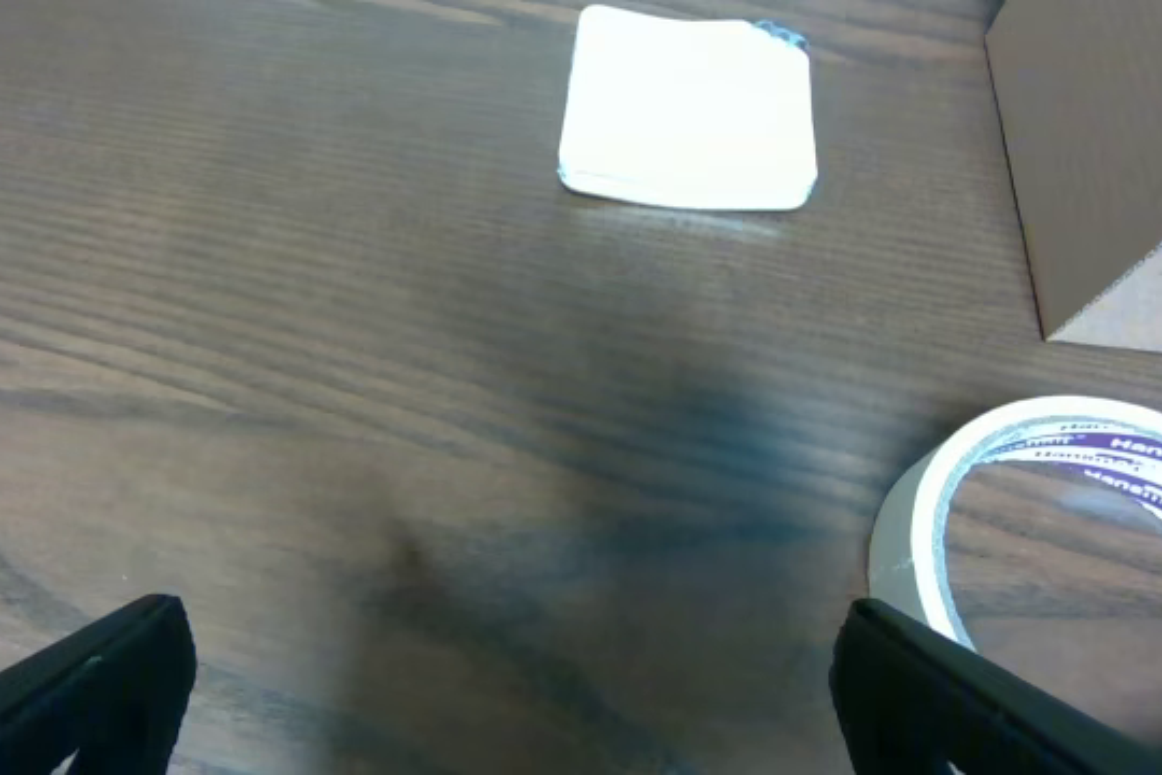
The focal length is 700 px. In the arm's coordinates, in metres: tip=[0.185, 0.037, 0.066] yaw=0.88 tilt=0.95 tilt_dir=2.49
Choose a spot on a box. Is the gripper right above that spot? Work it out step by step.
Box: pixel (1087, 54)
Going straight down, the gripper lands at: (518, 688)
Error right in the image ≈ 0.160 m
Error up in the image ≈ 0.160 m
Image right, in the arm's axes = (cos(yaw), sin(yaw)) = (cos(0.88), sin(0.88)) = (0.637, 0.771)
Image up, in the arm's axes = (-sin(yaw), cos(yaw)) = (-0.771, 0.637)
Move = error right × image right + error up × image up = 0.160 × (0.637, 0.771) + 0.160 × (-0.771, 0.637) = (-0.021, 0.225) m
Target = tip + move = (0.185, 0.037) + (-0.021, 0.225) = (0.164, 0.262) m
Length of the move = √((-0.021)² + 0.225²) = 0.226 m
Lined up (within 0.02 m)? 0.226 ≥ 0.02, so no
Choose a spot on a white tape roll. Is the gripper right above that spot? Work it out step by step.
White tape roll: pixel (1111, 440)
Going straight down, the gripper lands at: (518, 688)
Error right in the image ≈ 0.142 m
Error up in the image ≈ 0.053 m
Image right, in the arm's axes = (cos(yaw), sin(yaw)) = (cos(0.88), sin(0.88)) = (0.637, 0.771)
Image up, in the arm's axes = (-sin(yaw), cos(yaw)) = (-0.771, 0.637)
Move = error right × image right + error up × image up = 0.142 × (0.637, 0.771) + 0.053 × (-0.771, 0.637) = (0.050, 0.143) m
Target = tip + move = (0.185, 0.037) + (0.050, 0.143) = (0.235, 0.180) m
Length of the move = √(0.050² + 0.143²) = 0.151 m
Lined up (within 0.02 m)? 0.151 ≥ 0.02, so no
